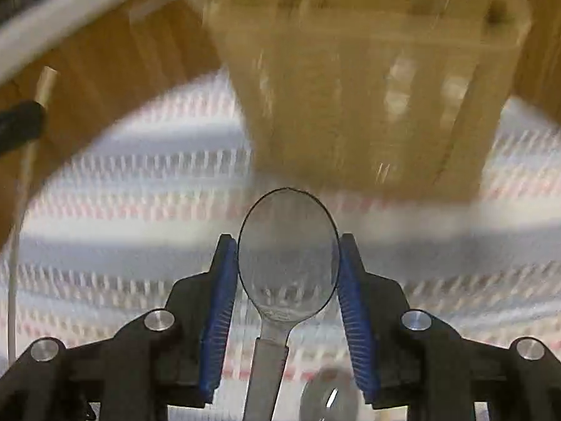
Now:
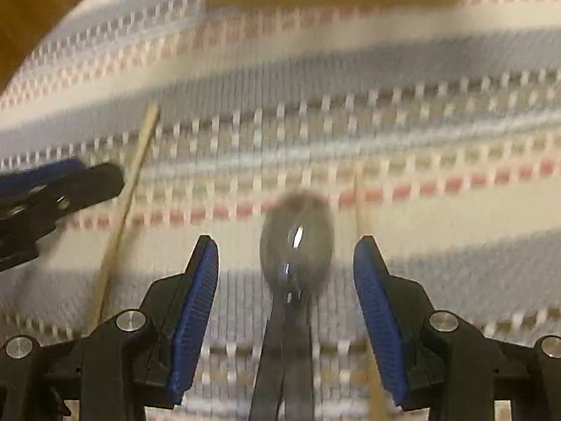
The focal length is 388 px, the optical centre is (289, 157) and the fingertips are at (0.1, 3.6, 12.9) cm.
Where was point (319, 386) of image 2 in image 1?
out of view
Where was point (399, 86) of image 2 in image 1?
[423, 279]
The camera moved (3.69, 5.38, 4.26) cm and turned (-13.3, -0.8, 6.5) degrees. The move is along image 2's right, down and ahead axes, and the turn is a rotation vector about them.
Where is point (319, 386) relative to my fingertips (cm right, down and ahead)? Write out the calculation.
Same point in image 1: out of view, so can't triangulate
Depth by eye ≈ 14.7 cm
Right of the camera ≈ 1.3 cm
Down from the camera ≈ 10.0 cm
Offset = (right, down, depth) − fingertips = (1.3, 10.0, 14.7) − (0.1, 3.6, 12.9) = (1.2, 6.4, 1.8) cm
If I closed now, would that point be between the fingertips? no
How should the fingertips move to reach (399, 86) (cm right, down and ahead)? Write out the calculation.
Same point in image 1: (423, 279)
Lens distortion: too large to triangulate
Depth by eye ≈ 20.6 cm
Right of the camera ≈ 6.1 cm
Down from the camera ≈ -3.9 cm
Offset = (right, down, depth) − fingertips = (6.1, -3.9, 20.6) − (0.1, 3.6, 12.9) = (6.0, -7.5, 7.7) cm
If I closed now, would that point be between the fingertips? no
